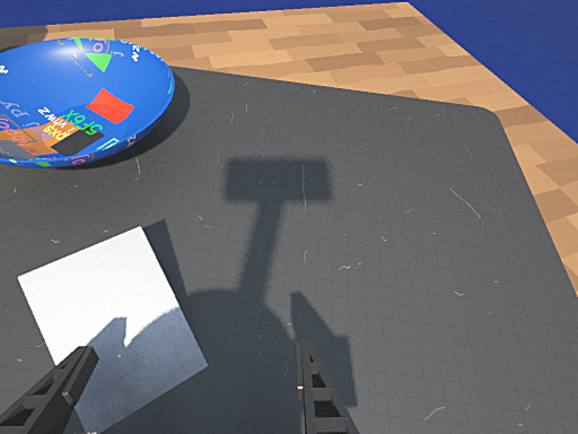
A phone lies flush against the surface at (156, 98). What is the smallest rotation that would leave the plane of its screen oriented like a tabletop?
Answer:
38°
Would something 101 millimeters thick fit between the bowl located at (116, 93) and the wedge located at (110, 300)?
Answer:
no
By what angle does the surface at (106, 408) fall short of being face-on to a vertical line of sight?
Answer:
24°
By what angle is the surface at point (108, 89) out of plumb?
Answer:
60°
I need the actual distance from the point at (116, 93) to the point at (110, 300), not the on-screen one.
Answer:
173 millimeters
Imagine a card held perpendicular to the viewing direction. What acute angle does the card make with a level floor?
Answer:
37°
